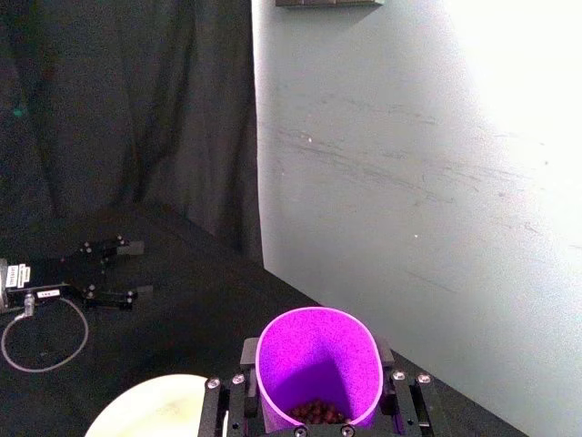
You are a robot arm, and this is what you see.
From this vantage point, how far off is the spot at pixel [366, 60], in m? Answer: ~0.730 meters
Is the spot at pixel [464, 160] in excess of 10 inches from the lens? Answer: Yes
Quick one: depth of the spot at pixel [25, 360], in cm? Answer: ~46.2 centimeters
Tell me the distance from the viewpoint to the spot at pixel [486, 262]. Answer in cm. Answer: ~66.9 centimeters
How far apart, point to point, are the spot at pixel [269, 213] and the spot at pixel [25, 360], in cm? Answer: ~70.7 centimeters
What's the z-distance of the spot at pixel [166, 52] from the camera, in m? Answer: ~0.805 meters
